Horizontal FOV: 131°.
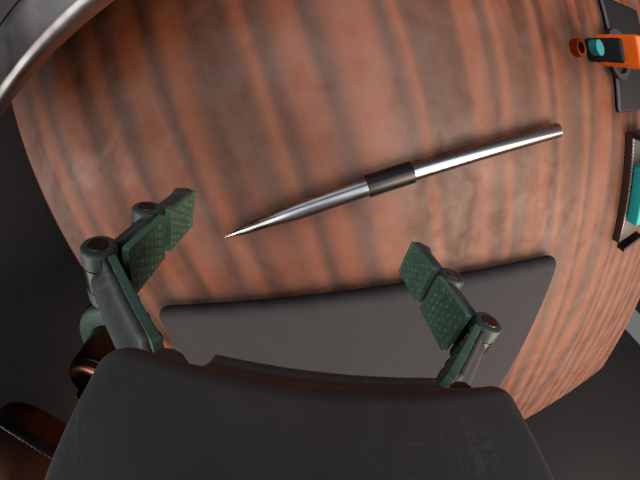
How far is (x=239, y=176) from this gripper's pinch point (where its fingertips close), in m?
0.088

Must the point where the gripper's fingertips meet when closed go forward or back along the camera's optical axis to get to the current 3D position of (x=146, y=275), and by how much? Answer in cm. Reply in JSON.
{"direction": "back", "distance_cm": 6.4}

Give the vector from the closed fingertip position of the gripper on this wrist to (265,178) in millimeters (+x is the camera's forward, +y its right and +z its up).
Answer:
(51, -34, 46)

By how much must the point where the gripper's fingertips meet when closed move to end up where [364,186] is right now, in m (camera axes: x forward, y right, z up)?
(0.045, 0.045, 0.038)

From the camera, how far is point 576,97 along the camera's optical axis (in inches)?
7.43

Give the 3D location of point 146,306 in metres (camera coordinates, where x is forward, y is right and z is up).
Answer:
(0.275, -0.201, -0.077)

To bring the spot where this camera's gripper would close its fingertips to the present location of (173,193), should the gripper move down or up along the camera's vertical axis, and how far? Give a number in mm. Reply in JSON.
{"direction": "up", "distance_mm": 22}

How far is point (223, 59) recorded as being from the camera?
17.4 centimetres

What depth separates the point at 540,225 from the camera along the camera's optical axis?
25.9cm

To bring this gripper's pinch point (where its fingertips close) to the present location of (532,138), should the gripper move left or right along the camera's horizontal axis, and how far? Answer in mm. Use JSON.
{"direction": "right", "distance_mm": 209}

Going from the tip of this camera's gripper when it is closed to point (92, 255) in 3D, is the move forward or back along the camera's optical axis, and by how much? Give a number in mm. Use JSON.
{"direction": "back", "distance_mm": 95}

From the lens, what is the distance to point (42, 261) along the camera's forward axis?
0.694 metres

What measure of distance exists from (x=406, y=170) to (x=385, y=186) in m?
0.022

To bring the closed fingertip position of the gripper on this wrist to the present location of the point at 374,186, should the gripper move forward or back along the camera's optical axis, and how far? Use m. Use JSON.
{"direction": "forward", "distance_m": 0.043}

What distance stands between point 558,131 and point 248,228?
31.6cm

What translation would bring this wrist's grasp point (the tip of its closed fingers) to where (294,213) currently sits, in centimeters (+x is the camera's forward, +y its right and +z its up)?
(5.1, -1.0, 1.7)

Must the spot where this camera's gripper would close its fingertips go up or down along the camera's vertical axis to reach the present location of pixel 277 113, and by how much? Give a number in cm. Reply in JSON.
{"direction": "up", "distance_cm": 9.3}

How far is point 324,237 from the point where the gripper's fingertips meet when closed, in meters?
0.080

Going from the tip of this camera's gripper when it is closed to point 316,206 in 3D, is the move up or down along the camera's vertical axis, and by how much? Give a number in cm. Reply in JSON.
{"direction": "up", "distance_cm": 2.2}
